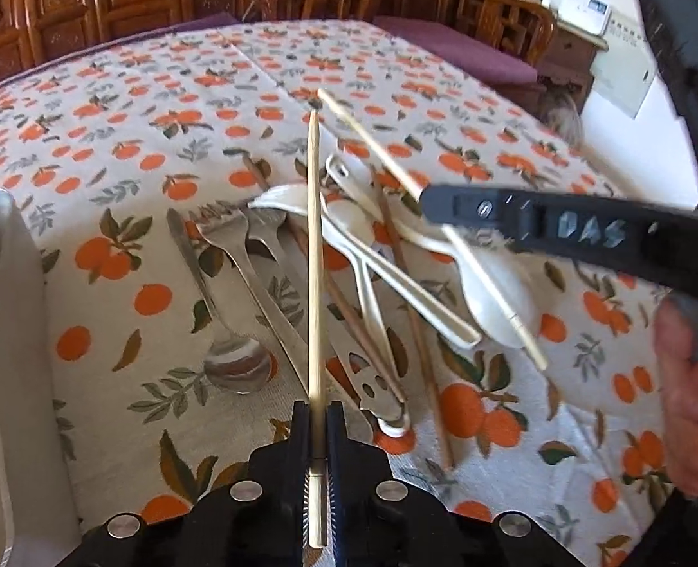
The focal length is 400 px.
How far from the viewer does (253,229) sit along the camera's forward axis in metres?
0.209

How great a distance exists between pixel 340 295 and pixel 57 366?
15.0 centimetres

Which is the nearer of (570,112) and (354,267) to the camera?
(354,267)

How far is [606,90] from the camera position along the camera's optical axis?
132.2 cm

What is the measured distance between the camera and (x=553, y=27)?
930mm

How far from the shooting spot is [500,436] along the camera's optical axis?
166 mm

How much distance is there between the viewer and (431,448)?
15.9 cm

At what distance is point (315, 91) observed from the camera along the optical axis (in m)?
0.376

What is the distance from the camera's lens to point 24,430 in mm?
99

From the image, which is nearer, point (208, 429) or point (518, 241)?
point (518, 241)

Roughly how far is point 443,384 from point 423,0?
1.595 metres

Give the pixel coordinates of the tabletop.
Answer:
(448, 71)

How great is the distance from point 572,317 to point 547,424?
0.083 metres

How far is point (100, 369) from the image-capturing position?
0.157m

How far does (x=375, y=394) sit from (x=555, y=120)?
5.683ft

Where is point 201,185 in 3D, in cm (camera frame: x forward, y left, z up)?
(25.1, 9.9, 6.8)

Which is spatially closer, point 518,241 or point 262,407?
point 518,241

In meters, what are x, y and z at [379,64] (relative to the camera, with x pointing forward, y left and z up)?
(0.470, -0.045, 0.292)

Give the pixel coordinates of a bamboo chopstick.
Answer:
(314,264)
